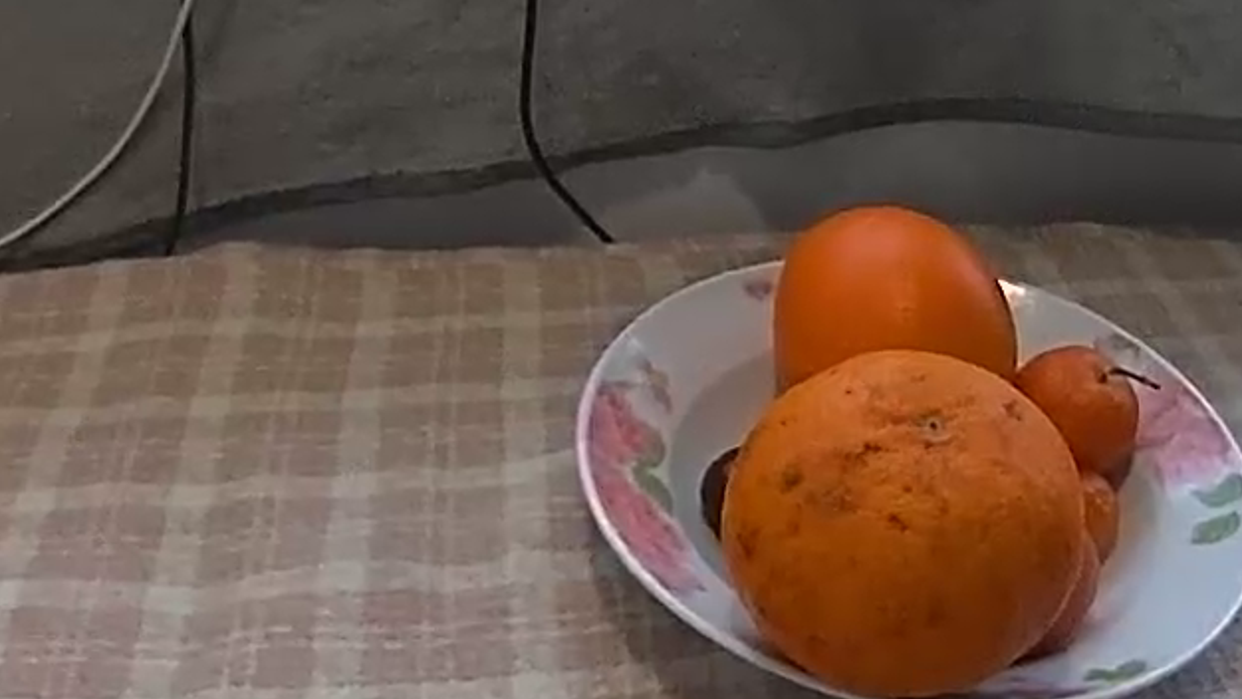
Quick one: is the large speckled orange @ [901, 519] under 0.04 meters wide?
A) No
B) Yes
A

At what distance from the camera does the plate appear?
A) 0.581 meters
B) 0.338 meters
B

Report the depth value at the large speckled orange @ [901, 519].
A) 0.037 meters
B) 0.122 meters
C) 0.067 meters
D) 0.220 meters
D

